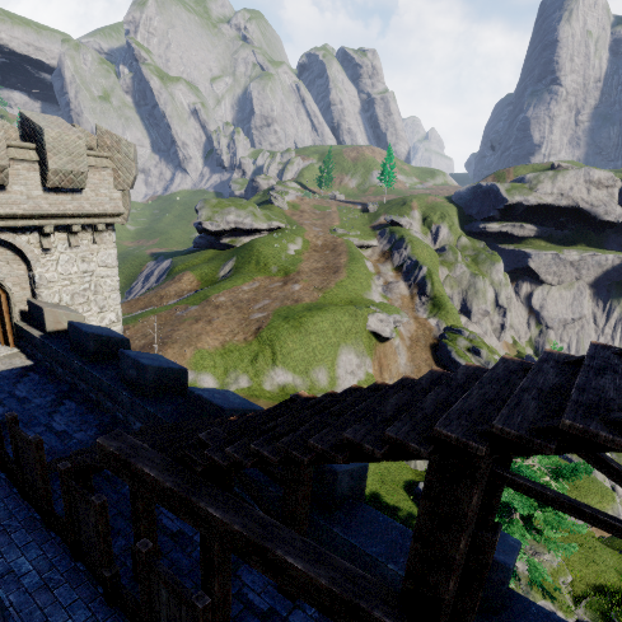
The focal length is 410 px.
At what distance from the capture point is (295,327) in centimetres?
3983

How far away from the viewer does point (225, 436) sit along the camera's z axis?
182 inches

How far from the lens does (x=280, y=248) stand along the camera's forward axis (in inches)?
2225

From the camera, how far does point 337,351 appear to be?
40303 mm

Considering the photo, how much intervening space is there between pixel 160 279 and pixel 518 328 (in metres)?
57.8

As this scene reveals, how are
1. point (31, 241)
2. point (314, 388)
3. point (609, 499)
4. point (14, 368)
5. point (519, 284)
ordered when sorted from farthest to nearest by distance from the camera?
point (519, 284)
point (314, 388)
point (609, 499)
point (31, 241)
point (14, 368)

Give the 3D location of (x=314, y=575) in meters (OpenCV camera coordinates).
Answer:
(0.03, 2.24, 3.33)

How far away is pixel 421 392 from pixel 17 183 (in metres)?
15.3

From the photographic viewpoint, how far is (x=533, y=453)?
7.57ft

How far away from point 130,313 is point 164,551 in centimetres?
4602

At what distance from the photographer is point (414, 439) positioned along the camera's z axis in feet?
8.99

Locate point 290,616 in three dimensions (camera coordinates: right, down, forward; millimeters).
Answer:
(-337, 5091, 6541)

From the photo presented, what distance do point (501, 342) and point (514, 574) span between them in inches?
1991

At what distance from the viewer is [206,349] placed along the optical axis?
3743 cm

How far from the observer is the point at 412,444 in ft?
8.81

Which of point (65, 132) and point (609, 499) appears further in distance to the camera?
point (609, 499)

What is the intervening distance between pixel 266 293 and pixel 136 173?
98.0 feet

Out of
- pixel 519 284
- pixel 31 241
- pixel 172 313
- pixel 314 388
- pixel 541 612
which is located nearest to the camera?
pixel 541 612

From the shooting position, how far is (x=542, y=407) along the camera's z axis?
2.53 metres

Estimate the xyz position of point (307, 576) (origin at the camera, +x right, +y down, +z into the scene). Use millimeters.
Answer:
(-31, 2278, 3369)

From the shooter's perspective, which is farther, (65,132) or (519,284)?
(519,284)

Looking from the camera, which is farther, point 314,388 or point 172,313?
point 172,313

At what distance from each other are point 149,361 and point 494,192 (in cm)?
7196
